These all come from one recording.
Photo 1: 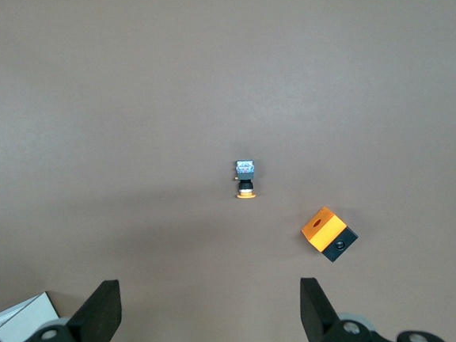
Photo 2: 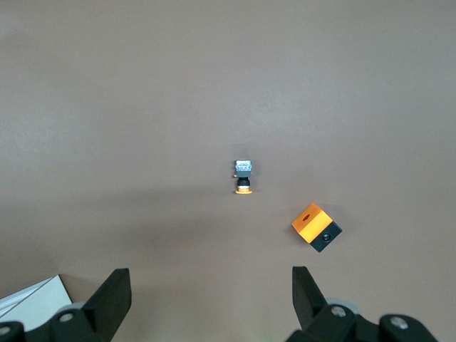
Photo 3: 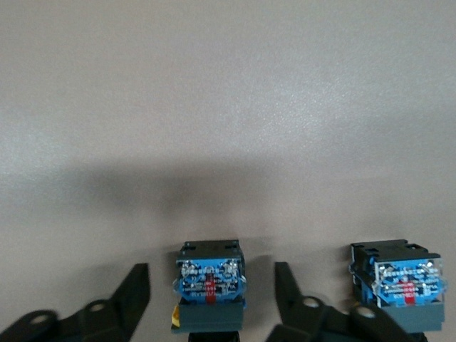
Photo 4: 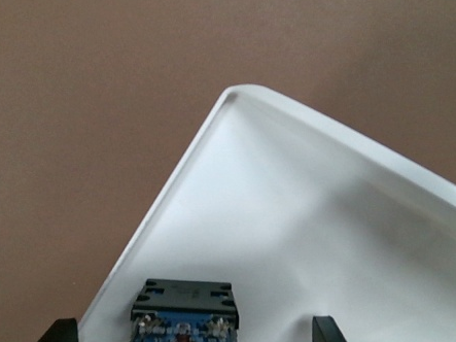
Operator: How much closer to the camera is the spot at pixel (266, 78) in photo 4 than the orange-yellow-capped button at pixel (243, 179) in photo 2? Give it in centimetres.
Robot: 33.8 centimetres
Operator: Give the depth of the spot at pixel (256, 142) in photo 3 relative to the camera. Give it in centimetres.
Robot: 15.1 centimetres
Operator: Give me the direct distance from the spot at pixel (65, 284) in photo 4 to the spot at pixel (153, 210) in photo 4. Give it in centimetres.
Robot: 18.9 centimetres
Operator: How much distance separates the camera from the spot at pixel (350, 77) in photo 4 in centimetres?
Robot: 29.0 centimetres
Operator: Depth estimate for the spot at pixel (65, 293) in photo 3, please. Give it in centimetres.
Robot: 15.9 centimetres
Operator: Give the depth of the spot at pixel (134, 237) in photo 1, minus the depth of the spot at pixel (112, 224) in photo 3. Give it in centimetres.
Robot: 51.1 centimetres
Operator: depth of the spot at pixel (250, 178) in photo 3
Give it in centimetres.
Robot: 15.3 centimetres
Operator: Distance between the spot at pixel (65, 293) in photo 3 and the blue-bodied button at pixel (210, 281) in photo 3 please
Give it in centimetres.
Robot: 9.3 centimetres
